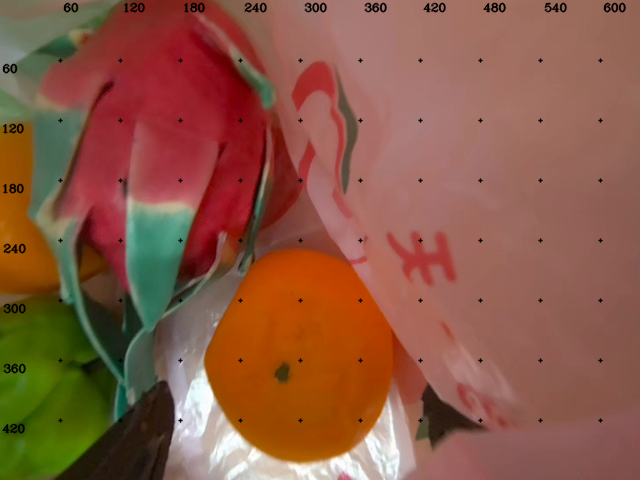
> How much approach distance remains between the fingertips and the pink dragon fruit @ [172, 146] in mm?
Roughly 31 millimetres ahead of the tips.
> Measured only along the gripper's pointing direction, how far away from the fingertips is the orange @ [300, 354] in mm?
12 millimetres in the pointing direction.
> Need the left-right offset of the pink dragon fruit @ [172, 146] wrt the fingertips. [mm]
From here, 39 millimetres to the left.
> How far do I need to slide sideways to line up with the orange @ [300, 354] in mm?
Looks like 1 millimetre to the right.
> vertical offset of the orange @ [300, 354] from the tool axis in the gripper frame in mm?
That's 3 millimetres up, gripper frame.
